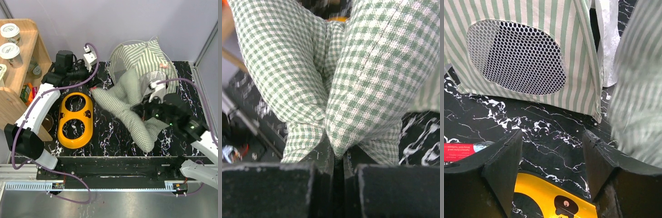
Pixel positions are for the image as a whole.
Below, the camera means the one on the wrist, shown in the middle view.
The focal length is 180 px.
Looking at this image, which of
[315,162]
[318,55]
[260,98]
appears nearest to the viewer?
[315,162]

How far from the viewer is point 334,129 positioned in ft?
0.33

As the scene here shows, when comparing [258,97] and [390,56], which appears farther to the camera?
[258,97]

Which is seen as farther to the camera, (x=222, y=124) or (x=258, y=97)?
(x=258, y=97)

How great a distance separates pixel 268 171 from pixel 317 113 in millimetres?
112

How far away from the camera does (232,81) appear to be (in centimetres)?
70.8

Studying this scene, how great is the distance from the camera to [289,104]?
15.4cm

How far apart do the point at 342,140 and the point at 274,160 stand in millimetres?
459

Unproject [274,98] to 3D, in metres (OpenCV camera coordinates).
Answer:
(-0.050, -0.009, 0.160)

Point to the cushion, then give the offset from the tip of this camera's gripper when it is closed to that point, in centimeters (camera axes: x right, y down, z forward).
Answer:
(376, 68), offset (1.9, -4.5, -4.6)

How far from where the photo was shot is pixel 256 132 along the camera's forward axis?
1.860 ft

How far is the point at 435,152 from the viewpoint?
1.183ft

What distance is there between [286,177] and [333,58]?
0.17m

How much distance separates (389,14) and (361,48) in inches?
1.00

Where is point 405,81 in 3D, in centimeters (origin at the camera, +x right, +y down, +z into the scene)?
(4.5, -1.6, 10.5)

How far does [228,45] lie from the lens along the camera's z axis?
696 millimetres

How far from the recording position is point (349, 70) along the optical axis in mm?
109

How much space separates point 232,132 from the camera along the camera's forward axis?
0.49 meters
